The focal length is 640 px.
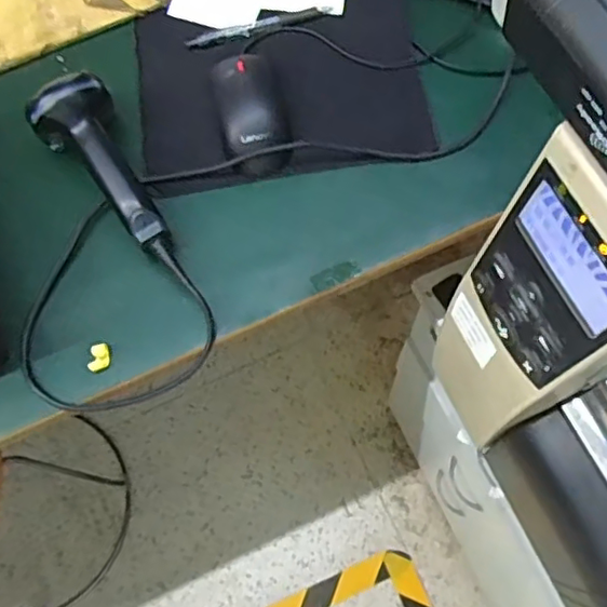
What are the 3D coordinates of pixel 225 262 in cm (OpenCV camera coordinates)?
(-6.4, -3.3, 52.2)

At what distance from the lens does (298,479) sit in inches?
46.64

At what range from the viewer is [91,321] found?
51.4cm

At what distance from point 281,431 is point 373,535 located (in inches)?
9.77

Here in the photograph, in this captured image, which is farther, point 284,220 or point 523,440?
point 284,220

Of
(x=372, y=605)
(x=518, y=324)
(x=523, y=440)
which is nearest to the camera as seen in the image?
(x=518, y=324)

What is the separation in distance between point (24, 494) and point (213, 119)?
34.83 inches

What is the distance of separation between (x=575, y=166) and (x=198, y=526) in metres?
1.05

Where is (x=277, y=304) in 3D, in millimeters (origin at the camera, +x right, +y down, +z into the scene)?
(-21, 0, 520)

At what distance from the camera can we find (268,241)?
527mm

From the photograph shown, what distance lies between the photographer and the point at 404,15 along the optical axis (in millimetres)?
601

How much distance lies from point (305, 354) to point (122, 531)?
46.6 cm

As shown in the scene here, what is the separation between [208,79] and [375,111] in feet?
0.51

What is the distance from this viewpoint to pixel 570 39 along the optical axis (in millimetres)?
249

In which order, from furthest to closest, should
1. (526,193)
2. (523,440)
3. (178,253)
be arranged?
(178,253) > (523,440) > (526,193)

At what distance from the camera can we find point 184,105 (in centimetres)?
58.4

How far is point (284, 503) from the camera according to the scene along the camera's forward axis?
3.833 ft

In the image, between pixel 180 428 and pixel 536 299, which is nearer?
pixel 536 299

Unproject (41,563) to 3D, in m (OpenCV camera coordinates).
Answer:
(-0.465, 0.461, 1.143)

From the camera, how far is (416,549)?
1141 millimetres

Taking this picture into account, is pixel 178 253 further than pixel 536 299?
Yes

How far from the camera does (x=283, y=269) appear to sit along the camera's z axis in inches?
20.61

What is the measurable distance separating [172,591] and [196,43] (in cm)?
92.5
